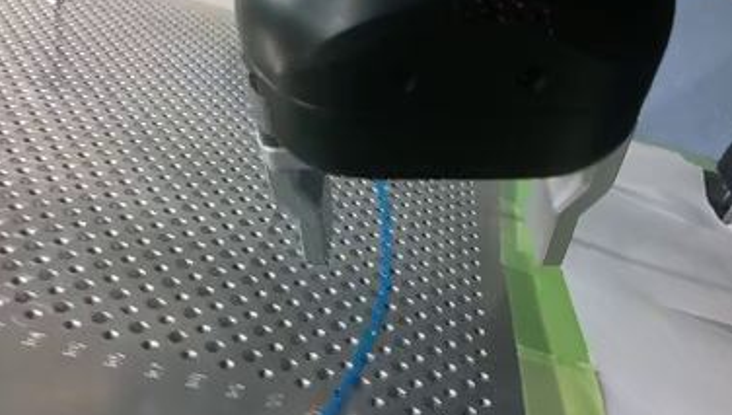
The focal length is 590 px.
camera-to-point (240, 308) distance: 0.339 m
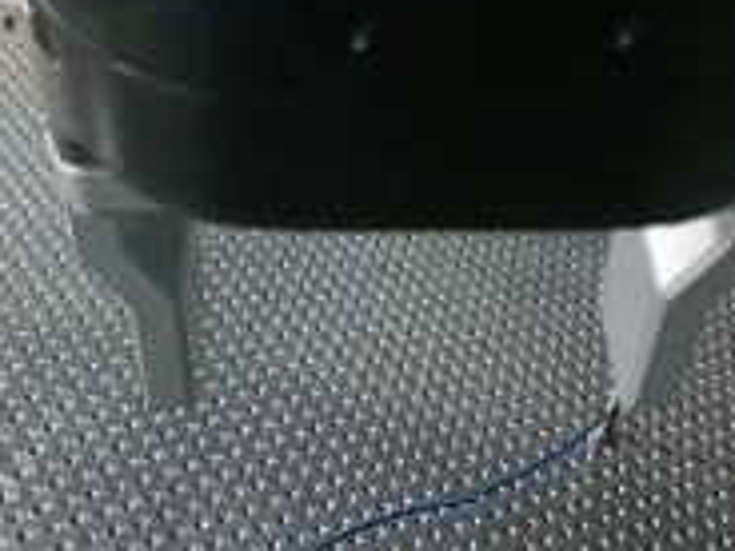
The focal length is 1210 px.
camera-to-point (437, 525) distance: 0.657 m
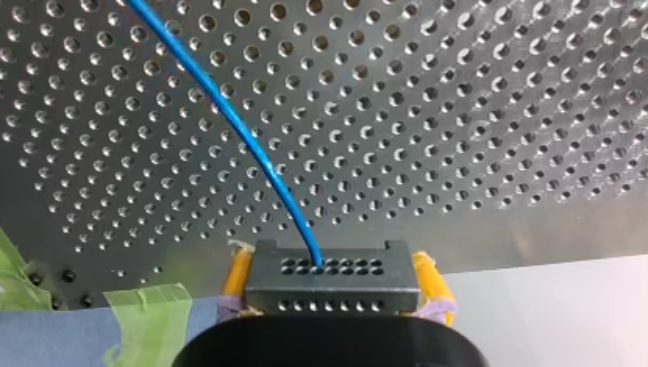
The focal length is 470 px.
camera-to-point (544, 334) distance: 0.512 m
